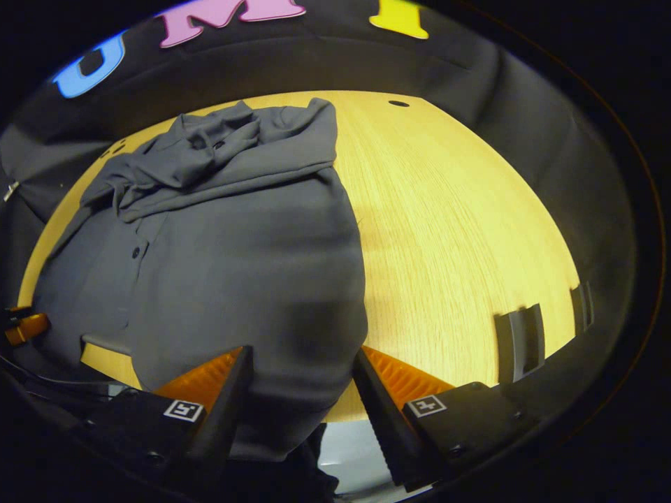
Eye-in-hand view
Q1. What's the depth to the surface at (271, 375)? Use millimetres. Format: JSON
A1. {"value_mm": 119}

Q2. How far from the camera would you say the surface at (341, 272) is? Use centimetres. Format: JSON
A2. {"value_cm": 16.6}

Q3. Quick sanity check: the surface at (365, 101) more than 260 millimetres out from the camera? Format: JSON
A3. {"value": true}

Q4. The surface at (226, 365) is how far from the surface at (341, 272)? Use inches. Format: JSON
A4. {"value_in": 4.2}

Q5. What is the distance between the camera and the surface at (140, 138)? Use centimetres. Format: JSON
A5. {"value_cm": 40.0}

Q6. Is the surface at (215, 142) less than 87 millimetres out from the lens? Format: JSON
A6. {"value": false}

